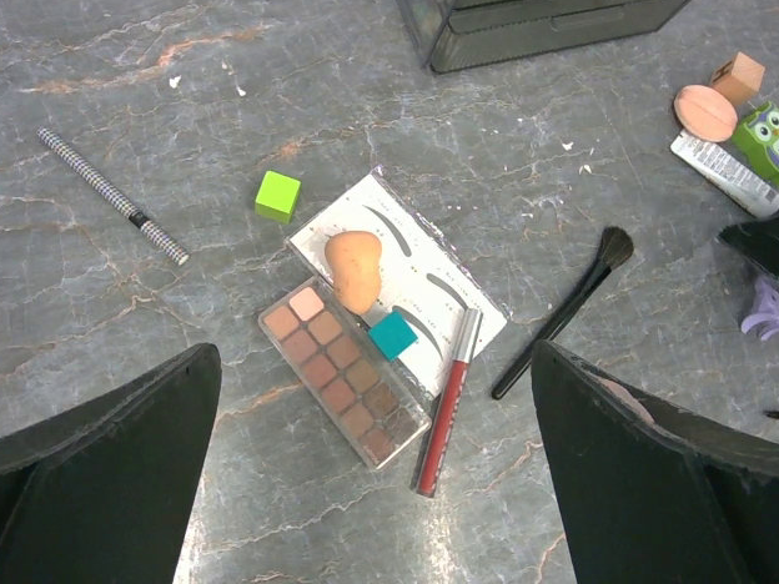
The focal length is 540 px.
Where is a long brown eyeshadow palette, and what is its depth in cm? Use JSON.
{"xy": [347, 374], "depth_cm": 36.6}
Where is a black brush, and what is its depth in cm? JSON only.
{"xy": [616, 243], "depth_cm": 42.9}
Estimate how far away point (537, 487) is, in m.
0.381
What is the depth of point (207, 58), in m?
0.401
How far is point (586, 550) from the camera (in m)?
0.110
